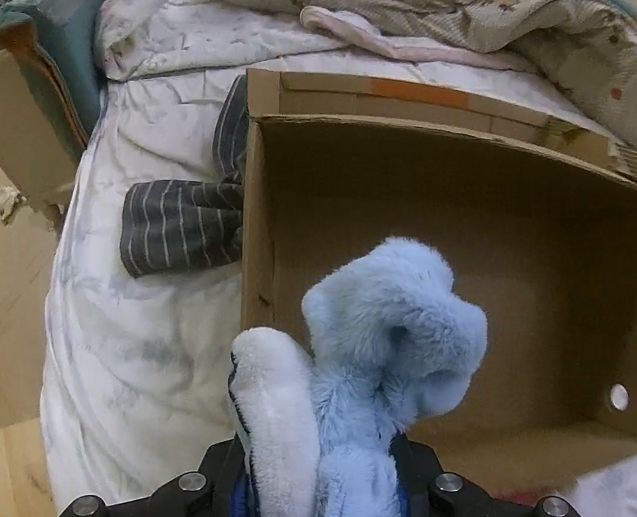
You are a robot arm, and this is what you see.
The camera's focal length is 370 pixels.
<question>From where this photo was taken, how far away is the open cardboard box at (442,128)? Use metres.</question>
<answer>The camera sees the open cardboard box at (442,128) at a depth of 0.168 m.</answer>
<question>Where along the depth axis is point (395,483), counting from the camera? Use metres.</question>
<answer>The scene depth at point (395,483) is 0.074 m.</answer>
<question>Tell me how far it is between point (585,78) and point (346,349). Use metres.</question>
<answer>As the crow flies, point (585,78) to point (346,349) is 0.718 m.</answer>
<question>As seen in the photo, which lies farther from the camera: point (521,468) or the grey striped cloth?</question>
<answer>Out of point (521,468) and the grey striped cloth, the one further from the camera is the grey striped cloth.</answer>
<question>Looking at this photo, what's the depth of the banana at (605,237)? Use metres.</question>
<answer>I can't tell, because I don't see any banana.</answer>
